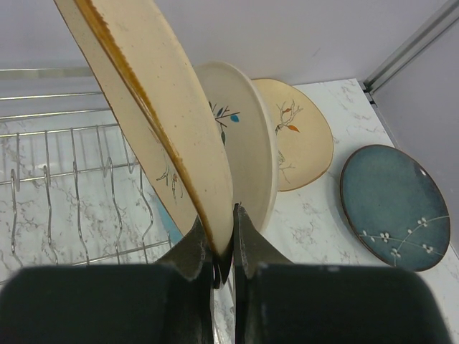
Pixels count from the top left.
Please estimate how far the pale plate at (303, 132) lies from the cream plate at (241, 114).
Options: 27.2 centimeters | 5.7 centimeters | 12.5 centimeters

27.2 centimeters

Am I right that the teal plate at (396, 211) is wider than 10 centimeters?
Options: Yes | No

Yes

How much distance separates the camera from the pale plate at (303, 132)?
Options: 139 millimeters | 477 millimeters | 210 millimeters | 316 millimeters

477 millimeters

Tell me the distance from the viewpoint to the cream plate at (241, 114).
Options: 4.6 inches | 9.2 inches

9.2 inches

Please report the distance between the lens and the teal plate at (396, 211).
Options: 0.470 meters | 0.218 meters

0.470 meters

